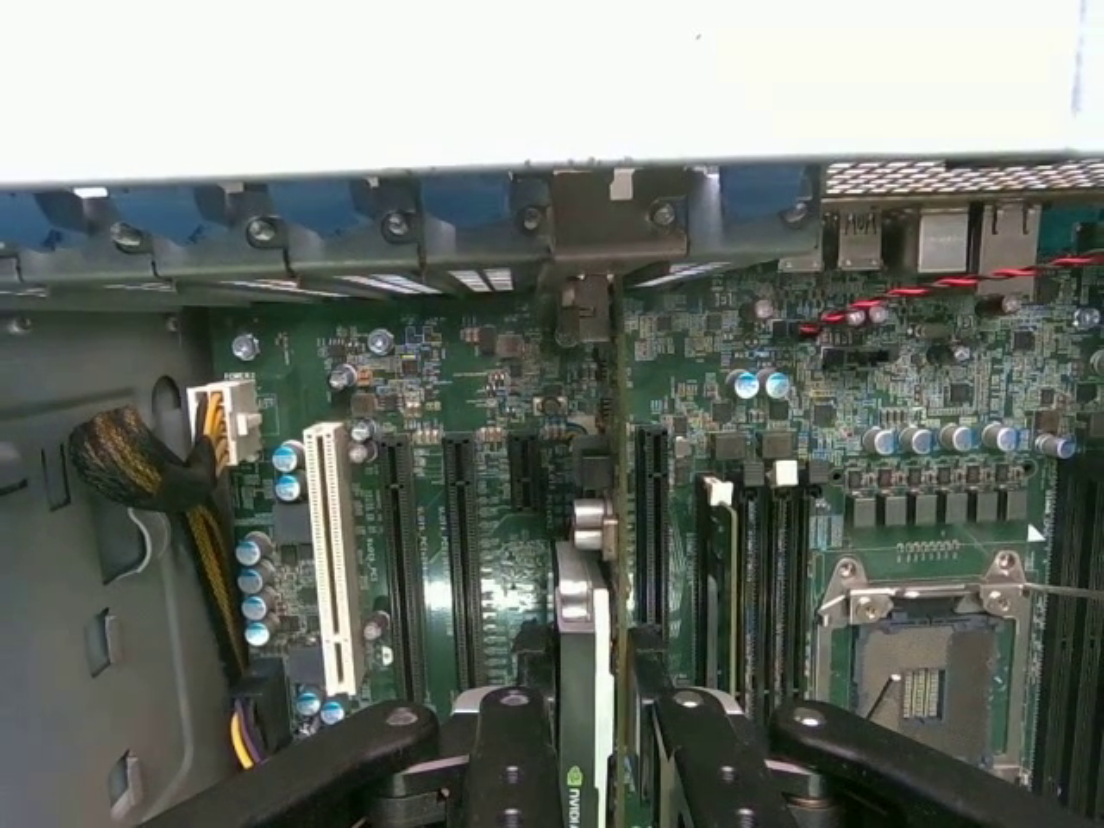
(1) The white connector, length end to end, in mm? A rough figure will do. Reply in plain English.
Solution: My estimate is 87 millimeters.
(2) Estimate the white connector's real width, not how big it looks in the image. Answer in mm. A rough figure will do. Reply in plain English.
Solution: My estimate is 13 millimeters.
(3) Let me know the depth of the metal-framed CPU socket. Answer in mm. A rough figure will do. Reply in plain English.
Solution: It's roughly 235 millimeters from the lens.
(4) I want to know how far the green motherboard is from the camera. Answer in mm. A rough figure will do. Reply in plain English.
Solution: I'd estimate 216 millimeters.
(5) If I'm looking through this camera, how far away is the white connector, in mm? A rough figure will do. Reply in plain English.
Solution: Looks like 209 millimeters.
